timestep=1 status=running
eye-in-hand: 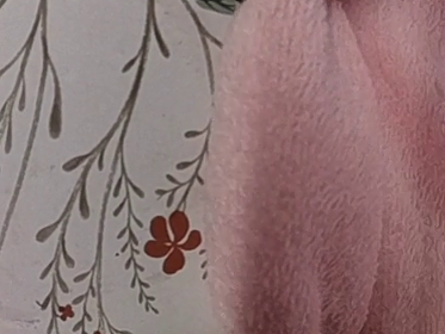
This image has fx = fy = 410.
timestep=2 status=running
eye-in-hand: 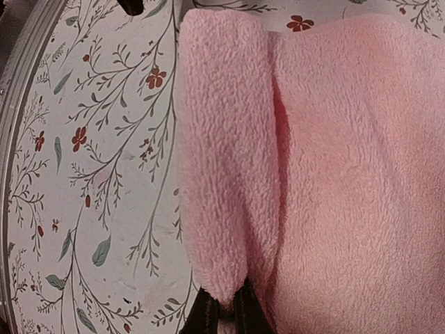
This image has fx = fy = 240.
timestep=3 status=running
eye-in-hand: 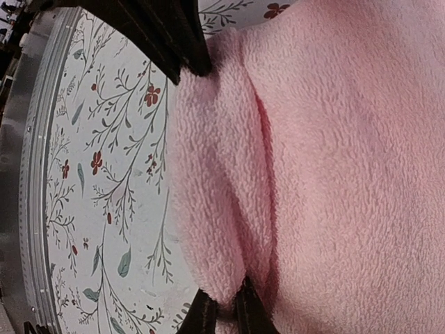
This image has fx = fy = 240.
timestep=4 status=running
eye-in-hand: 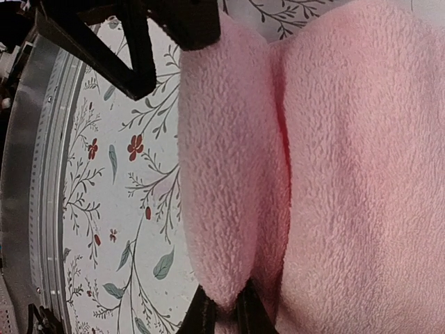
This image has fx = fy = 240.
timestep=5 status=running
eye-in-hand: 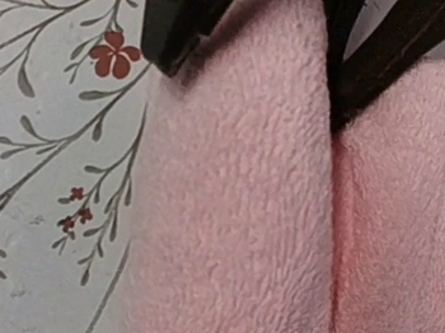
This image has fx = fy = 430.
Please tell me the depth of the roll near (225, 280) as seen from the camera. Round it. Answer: 7 cm
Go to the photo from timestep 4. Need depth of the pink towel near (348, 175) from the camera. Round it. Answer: 8 cm
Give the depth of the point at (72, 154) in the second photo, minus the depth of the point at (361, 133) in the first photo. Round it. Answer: 6 cm
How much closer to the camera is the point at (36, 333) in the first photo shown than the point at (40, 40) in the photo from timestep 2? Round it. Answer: 13 cm
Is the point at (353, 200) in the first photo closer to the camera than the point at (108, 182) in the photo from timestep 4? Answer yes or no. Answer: yes
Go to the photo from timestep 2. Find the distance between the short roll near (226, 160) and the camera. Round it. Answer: 8 cm
